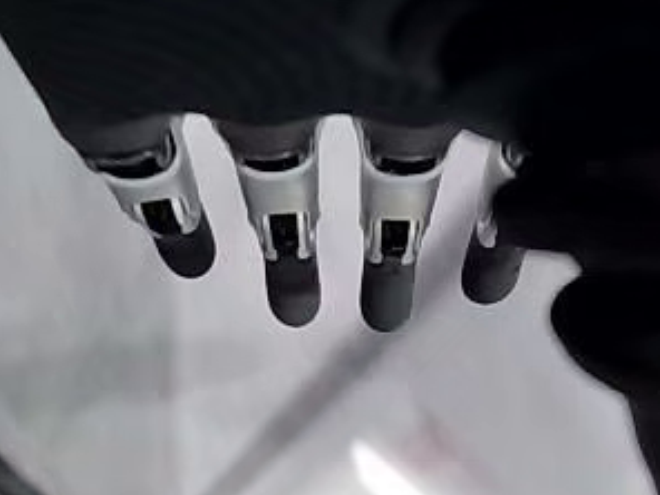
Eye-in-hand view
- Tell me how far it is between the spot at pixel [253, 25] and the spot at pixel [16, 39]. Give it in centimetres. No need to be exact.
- approx. 3 cm
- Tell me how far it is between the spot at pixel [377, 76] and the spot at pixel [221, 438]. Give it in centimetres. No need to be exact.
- approx. 44 cm
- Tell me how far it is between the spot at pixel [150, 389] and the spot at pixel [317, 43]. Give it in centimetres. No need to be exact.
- approx. 48 cm
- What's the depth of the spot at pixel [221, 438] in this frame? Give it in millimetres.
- approx. 488 mm
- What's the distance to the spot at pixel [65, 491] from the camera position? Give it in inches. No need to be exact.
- approx. 26 in
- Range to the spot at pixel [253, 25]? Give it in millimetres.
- approx. 78 mm
